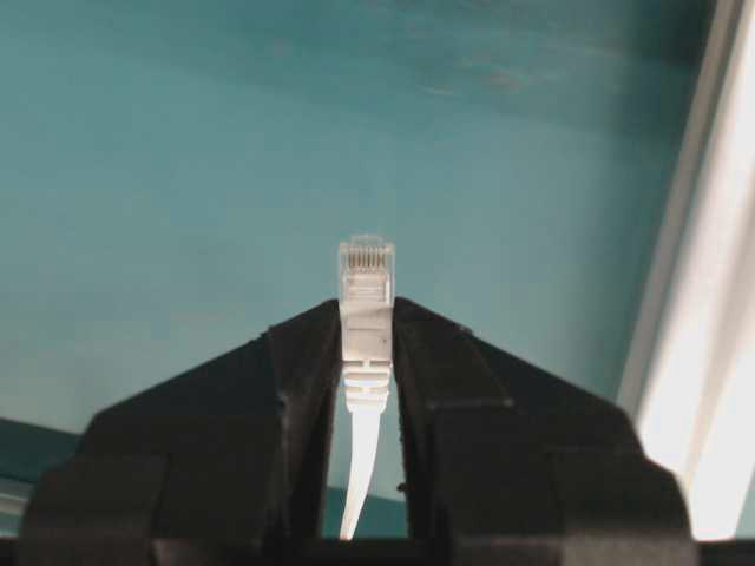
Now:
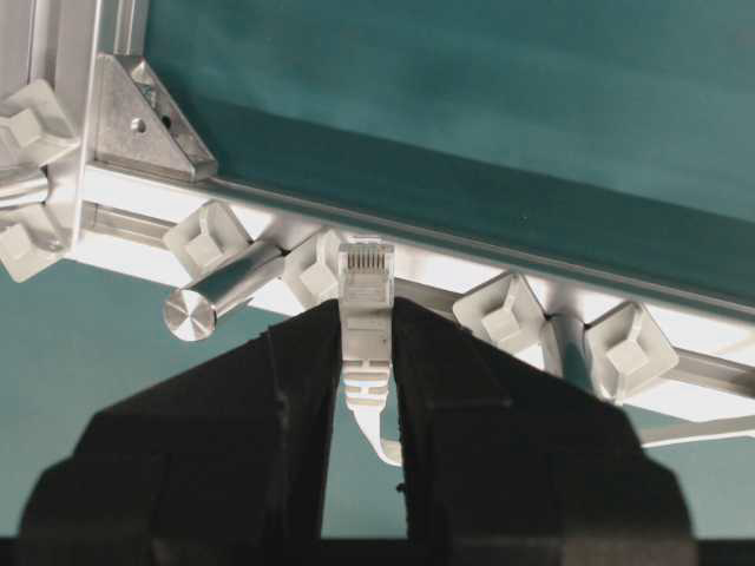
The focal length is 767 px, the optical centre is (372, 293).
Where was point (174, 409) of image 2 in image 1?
on the gripper
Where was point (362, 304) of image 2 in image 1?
moved
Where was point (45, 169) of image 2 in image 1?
out of view
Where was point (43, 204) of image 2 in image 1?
out of view
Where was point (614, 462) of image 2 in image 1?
on the gripper
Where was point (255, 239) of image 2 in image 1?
out of view
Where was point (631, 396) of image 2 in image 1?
out of view
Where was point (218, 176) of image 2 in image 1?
out of view
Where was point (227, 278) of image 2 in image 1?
out of view
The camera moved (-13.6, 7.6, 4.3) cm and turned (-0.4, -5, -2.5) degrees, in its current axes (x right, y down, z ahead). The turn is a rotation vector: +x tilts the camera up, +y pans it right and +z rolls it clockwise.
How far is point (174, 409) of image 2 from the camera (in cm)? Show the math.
Match in image 1: it moves with the camera, so can't triangulate
Depth ≈ 8.8 cm
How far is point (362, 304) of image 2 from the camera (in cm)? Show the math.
Match in image 1: it moved, so can't triangulate
Depth ≈ 15.4 cm
